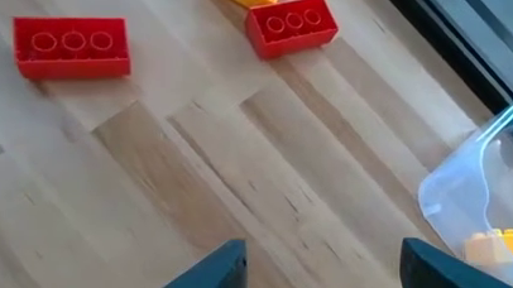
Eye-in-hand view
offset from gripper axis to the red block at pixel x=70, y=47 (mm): left by 148; up by 48
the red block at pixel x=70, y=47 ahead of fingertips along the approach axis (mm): 172
